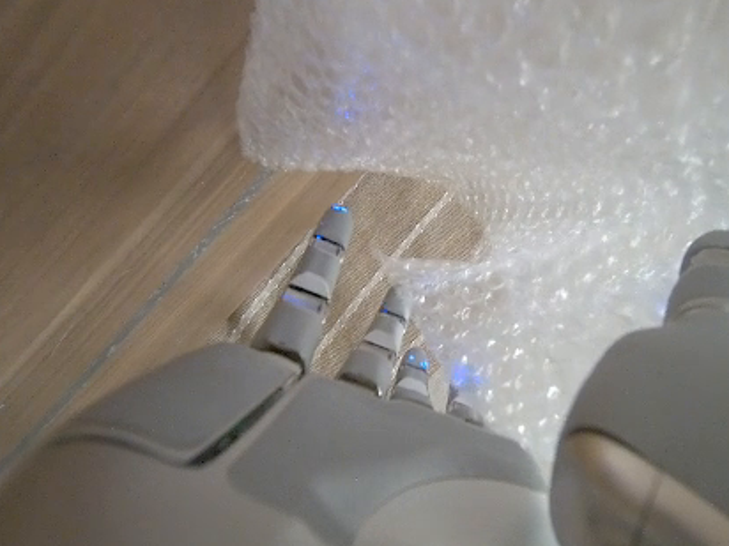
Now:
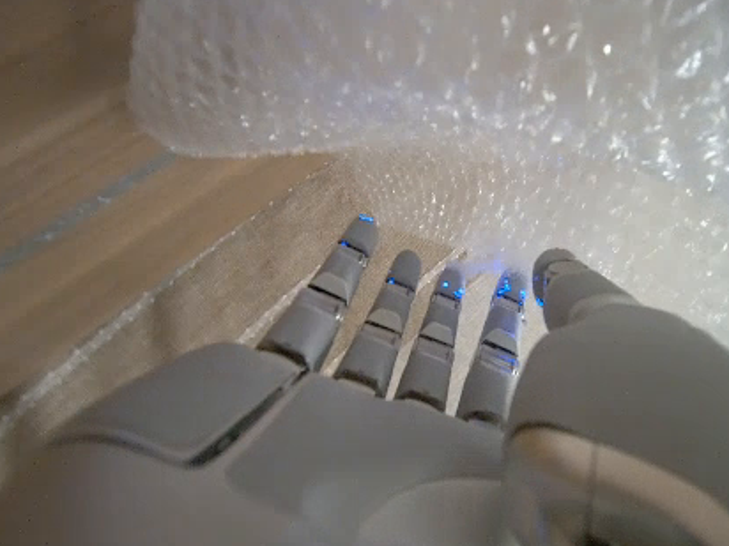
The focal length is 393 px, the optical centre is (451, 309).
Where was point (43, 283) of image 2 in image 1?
[247, 233]
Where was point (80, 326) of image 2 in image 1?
[271, 260]
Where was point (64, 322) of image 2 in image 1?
[261, 259]
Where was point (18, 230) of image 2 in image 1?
[229, 198]
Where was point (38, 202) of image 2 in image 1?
[239, 175]
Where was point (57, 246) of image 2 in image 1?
[253, 205]
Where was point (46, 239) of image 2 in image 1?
[246, 201]
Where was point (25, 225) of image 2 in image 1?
[233, 193]
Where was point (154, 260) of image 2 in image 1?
[315, 202]
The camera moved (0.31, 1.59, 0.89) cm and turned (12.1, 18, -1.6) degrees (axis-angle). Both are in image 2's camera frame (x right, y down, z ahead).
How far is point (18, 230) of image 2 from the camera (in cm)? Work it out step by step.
Match in image 1: (229, 198)
Lens distortion: small, but non-square pixels can throw off triangulation
Depth by eye ≈ 21.6 cm
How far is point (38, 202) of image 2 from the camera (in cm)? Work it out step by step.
Match in image 1: (239, 175)
Lens distortion: small, but non-square pixels can throw off triangulation
Depth by eye ≈ 20.7 cm
